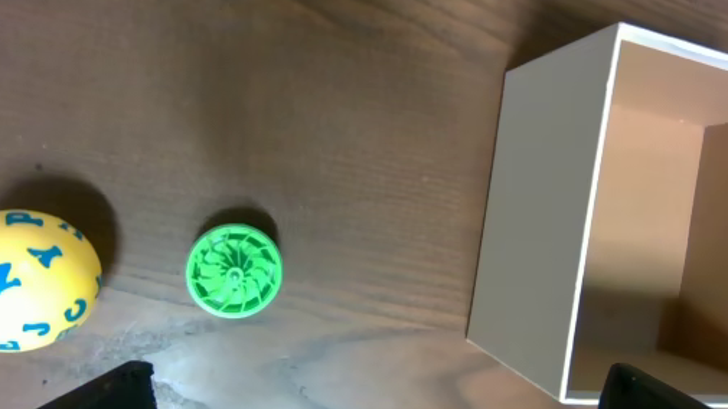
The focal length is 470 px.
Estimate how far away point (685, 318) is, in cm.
36.1
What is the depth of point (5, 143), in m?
0.242
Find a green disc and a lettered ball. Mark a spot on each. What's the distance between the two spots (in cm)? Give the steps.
Green disc: pixel (234, 257), depth ≈ 25.3 cm
Lettered ball: pixel (13, 271), depth ≈ 19.3 cm
Gap in the image plane ≈ 7.5 cm
Depth gap = 25.3 − 19.3 = 6.0 cm
Distance = √(gap in the image plane² + depth gap²) = √(7.5² + 6.0²) = 9.6 cm
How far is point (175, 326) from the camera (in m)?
0.271
